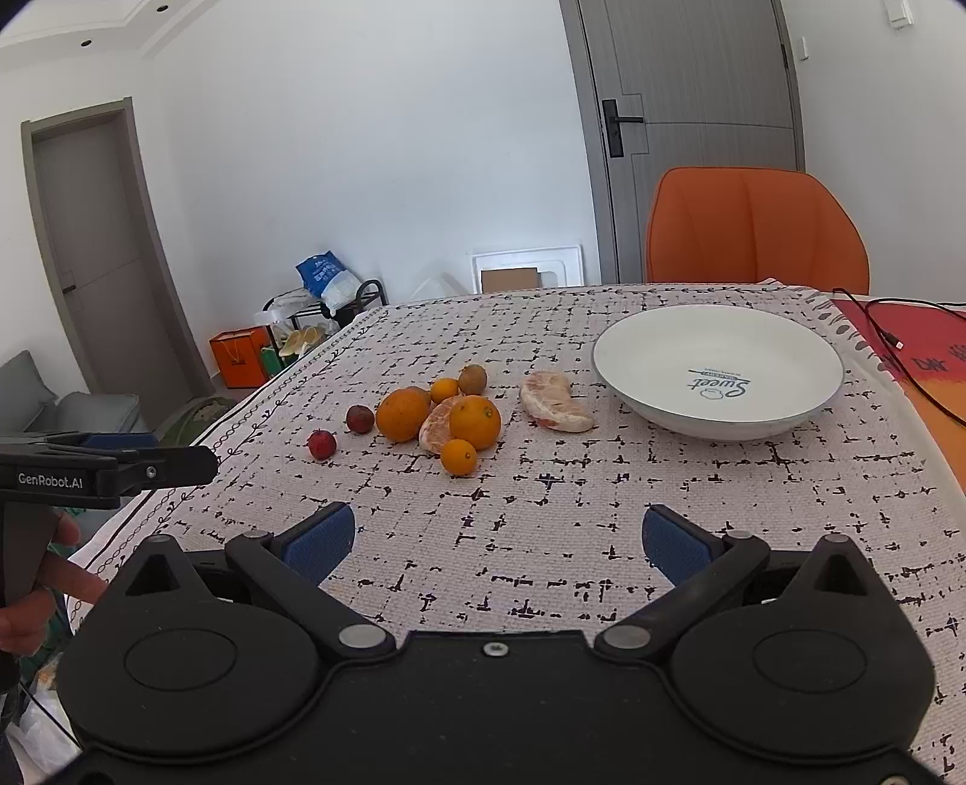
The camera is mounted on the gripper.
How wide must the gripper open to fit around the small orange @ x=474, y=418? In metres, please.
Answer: Approx. 0.037 metres.
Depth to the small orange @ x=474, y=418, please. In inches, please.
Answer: Approx. 12.4 inches.
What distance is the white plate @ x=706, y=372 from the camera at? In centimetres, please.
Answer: Approx. 35.7 centimetres.
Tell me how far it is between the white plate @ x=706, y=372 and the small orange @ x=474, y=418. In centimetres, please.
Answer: Approx. 20.2 centimetres.
